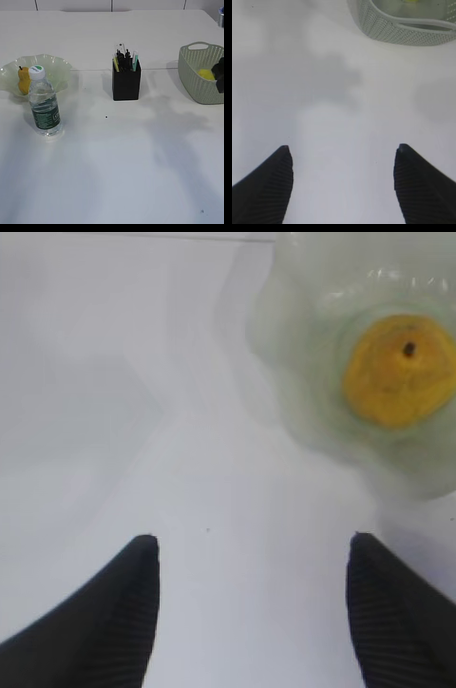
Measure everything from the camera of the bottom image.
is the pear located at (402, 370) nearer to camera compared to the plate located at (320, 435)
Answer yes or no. yes
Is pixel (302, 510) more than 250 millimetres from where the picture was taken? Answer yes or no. yes
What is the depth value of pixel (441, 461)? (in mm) 315 millimetres
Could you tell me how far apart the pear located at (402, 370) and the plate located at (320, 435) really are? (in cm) 8.8 centimetres
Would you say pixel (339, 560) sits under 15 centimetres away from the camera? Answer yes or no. no
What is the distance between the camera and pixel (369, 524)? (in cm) 31.4 centimetres
